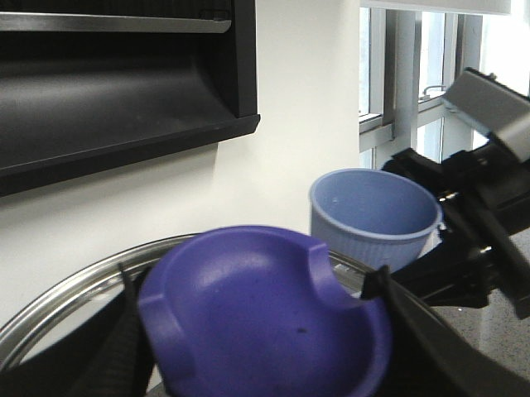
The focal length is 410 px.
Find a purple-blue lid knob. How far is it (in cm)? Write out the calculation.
Position in the image: (266, 314)
Endpoints: (138, 310), (385, 310)
Size in the image = 385 - 138 = 247 px
Real size: about 5.4 cm
Depth = focal length * real size / size in the image = 410 * 5.4 / 247 = 9.0 cm
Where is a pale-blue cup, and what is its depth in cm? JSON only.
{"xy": [372, 216], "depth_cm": 31.4}
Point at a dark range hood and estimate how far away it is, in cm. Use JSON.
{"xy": [107, 83], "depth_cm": 40.0}
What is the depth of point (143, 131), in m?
0.403
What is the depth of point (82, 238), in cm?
42.5
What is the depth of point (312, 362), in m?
0.091
